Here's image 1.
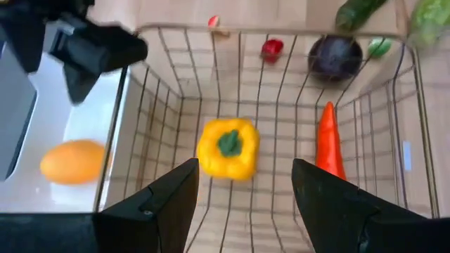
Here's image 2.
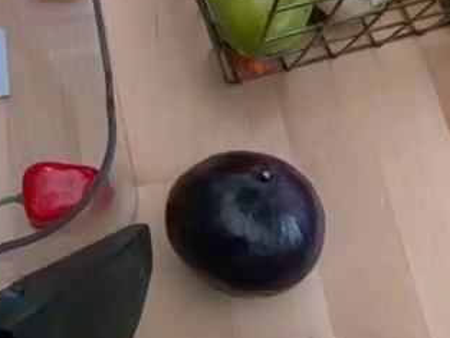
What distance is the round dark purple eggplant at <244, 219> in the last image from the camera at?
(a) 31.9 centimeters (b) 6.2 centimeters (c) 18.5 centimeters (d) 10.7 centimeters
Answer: c
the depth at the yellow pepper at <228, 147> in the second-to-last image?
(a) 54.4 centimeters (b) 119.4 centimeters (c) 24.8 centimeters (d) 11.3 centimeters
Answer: c
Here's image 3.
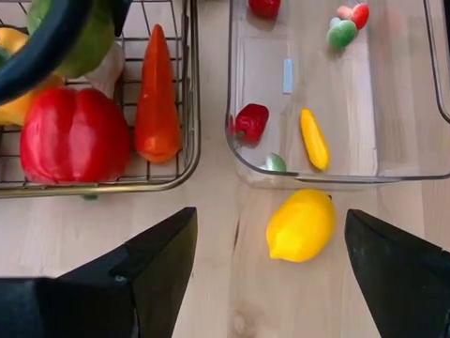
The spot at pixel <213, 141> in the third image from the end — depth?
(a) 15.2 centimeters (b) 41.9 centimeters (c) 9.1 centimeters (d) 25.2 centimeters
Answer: d
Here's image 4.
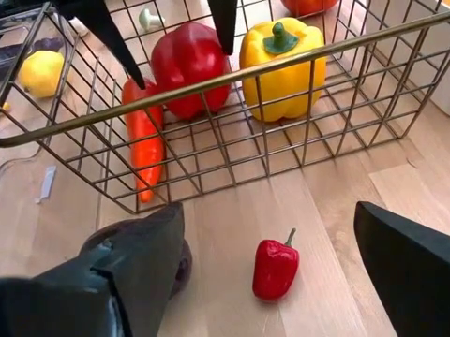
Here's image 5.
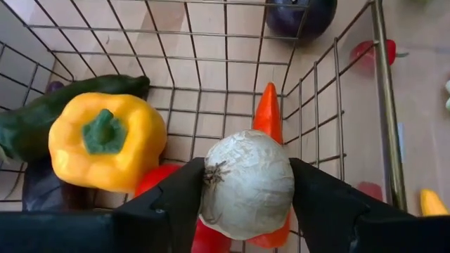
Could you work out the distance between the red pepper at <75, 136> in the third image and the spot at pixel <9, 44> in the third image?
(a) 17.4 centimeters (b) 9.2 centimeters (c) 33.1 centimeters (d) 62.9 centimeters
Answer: b
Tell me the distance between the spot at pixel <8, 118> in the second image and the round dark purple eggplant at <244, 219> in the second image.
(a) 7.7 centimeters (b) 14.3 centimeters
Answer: b
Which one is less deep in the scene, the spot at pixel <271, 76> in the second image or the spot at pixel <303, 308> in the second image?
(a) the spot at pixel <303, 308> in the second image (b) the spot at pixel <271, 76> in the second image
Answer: a
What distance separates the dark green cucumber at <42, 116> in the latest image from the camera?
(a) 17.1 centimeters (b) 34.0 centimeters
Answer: a
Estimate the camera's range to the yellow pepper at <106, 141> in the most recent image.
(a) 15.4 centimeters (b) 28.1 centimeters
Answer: a
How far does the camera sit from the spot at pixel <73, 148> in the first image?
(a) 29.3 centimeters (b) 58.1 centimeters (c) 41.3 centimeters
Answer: a
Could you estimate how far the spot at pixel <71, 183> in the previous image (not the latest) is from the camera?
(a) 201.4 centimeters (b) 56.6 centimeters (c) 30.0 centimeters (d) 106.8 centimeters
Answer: c
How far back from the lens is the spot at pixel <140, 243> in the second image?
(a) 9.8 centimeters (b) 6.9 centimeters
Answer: a
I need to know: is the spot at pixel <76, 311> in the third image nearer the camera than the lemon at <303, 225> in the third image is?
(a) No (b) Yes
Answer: b
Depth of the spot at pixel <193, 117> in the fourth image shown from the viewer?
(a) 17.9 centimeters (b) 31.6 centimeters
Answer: b
